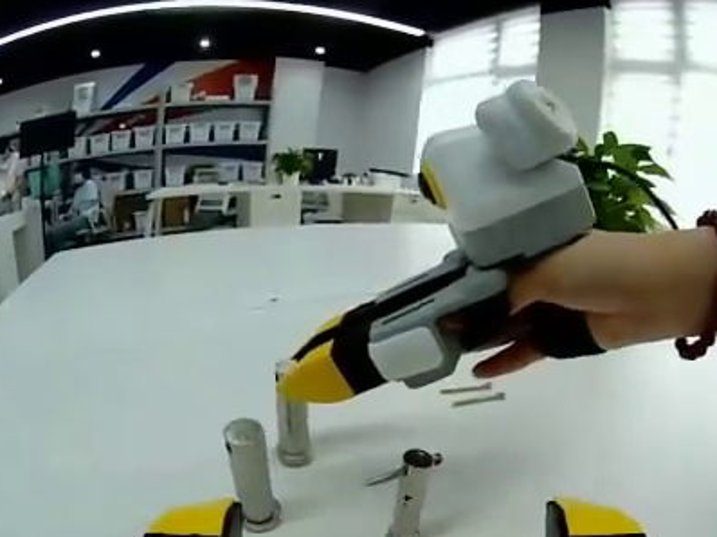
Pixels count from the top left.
Of the spot at (678,134) and the spot at (263,173), which sits deeper in the scene?
spot at (263,173)
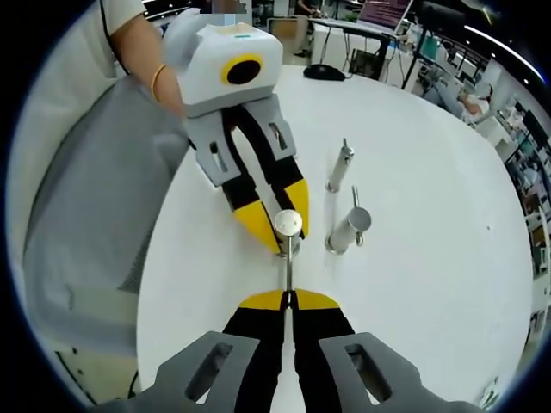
Of the spot at (317,225) and the spot at (280,198), which sits deeper in the scene?
spot at (317,225)
